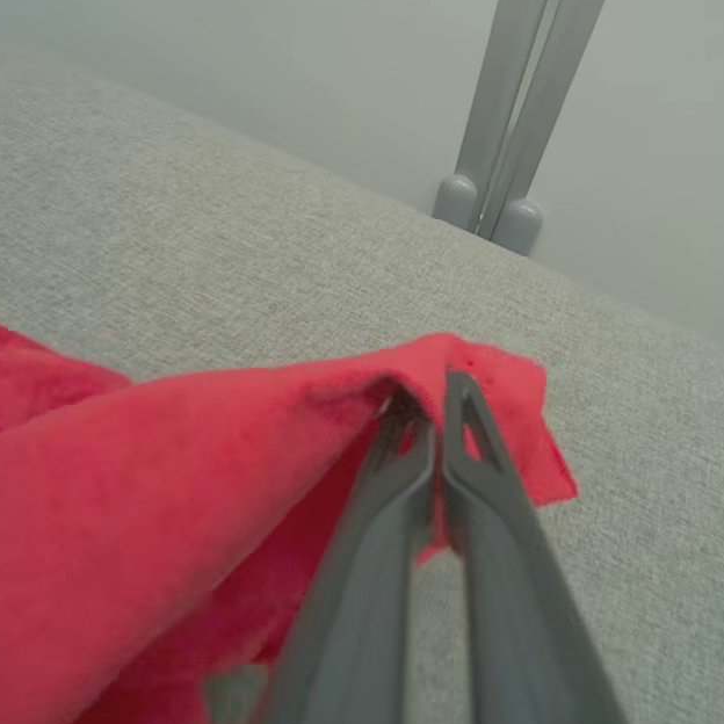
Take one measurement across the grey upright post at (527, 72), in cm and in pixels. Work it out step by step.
Actual size ≈ 7.8 cm
Endpoints: (482, 59), (570, 86)
Size in pixels = √((570 - 482)² + (86 - 59)²) = 92 px
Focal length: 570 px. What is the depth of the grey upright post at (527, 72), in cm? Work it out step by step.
Depth = focal length · actual size / size in pixels = 570 · 7.8 / 92 = 48.3 cm
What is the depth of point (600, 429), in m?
0.21
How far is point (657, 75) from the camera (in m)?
0.44
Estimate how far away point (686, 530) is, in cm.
18.6
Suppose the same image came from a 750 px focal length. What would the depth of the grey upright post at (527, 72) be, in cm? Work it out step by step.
Depth = focal length · actual size / size in pixels = 750 · 7.8 / 92 = 63.6 cm
